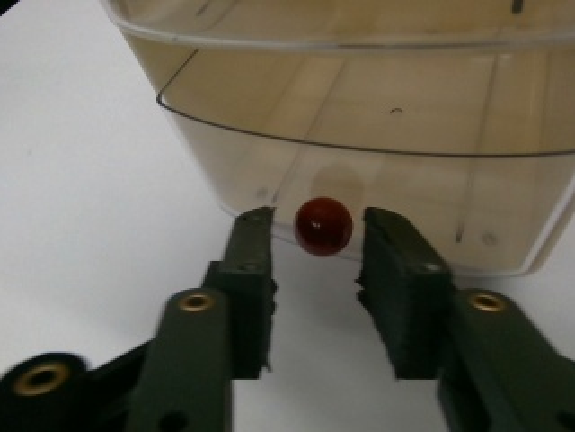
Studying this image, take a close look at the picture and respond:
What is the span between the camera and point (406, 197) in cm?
16.1

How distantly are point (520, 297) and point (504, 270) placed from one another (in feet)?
0.04

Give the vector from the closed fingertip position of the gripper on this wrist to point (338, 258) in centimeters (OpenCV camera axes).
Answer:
(1.3, 1.2, 5.7)

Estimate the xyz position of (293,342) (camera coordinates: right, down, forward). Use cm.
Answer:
(0.2, 4.9, 15.2)

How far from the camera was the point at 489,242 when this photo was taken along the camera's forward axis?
150 millimetres

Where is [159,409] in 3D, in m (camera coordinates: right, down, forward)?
(-0.016, 0.024, 0.048)

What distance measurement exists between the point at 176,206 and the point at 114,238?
3.7cm

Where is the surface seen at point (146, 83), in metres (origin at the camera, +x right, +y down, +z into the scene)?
(-0.105, -0.099, 0.290)

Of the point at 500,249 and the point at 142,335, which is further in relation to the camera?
the point at 142,335

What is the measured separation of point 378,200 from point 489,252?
4.7 cm

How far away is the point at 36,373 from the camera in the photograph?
0.06m

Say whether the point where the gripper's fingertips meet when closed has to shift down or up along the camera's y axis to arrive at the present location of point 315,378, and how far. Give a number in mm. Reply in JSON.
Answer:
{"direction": "down", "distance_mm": 53}

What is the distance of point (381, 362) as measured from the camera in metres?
0.14

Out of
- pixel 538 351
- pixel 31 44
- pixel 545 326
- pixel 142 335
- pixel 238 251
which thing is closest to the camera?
pixel 538 351

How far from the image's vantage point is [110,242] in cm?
20.6

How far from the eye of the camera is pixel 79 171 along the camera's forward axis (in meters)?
0.25

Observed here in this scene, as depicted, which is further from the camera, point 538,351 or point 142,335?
point 142,335

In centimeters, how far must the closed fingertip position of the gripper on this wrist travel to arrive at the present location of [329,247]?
0.5

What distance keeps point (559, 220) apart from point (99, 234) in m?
0.22

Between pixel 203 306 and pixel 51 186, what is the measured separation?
22.4 centimetres

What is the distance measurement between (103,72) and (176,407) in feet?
1.08

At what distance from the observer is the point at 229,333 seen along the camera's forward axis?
0.07 metres

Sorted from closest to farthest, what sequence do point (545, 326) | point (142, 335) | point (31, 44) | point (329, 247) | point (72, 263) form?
1. point (329, 247)
2. point (545, 326)
3. point (142, 335)
4. point (72, 263)
5. point (31, 44)

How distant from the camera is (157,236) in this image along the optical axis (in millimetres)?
200

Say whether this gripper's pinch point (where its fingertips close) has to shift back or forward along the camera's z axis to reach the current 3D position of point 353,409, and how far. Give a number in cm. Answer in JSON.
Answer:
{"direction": "forward", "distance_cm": 2.2}

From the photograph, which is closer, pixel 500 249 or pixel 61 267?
pixel 500 249

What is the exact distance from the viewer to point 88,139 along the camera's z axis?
0.870 ft
